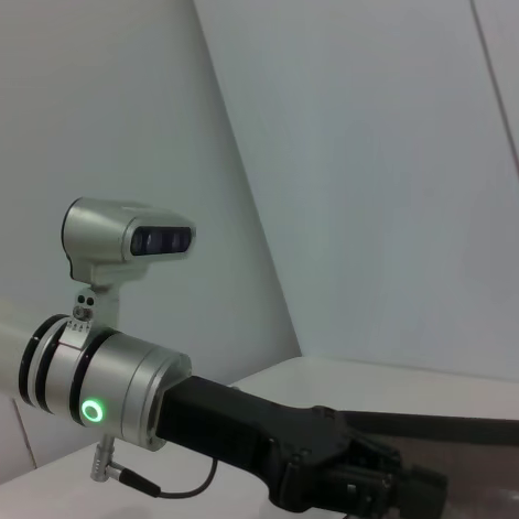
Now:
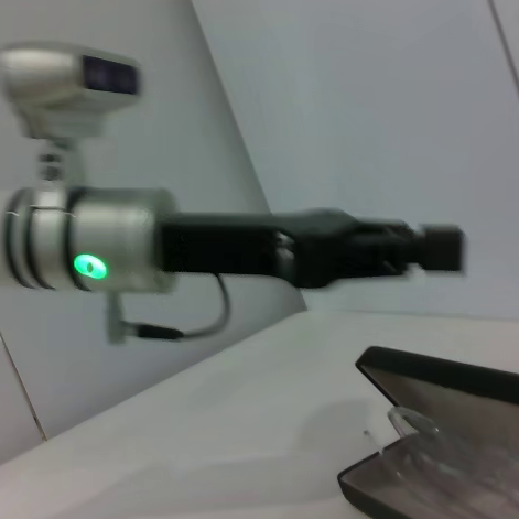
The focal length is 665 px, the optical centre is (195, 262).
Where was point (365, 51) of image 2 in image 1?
[362, 113]
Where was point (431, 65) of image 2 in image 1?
[423, 132]
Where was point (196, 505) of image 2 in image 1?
out of view
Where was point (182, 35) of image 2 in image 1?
[190, 84]
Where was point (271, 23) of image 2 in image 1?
[276, 80]
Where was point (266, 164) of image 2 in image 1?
[262, 211]
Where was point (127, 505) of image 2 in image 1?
out of view
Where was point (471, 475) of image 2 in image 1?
out of view
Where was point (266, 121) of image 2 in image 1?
[265, 171]
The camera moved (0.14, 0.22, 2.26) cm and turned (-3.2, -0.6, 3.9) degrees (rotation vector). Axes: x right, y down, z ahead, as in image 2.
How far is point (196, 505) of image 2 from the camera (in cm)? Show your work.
In image 1: out of view, so can't triangulate
Depth ≈ 45.3 cm
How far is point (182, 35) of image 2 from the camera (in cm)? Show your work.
In image 1: (190, 84)
Lens distortion: small
Without the rotation = (190, 84) rotated by (3.2, 0.6, -3.9) degrees = (183, 44)
Shift in y = 44 − 35 = 9 px, too small to triangulate
Depth ≈ 83.7 cm
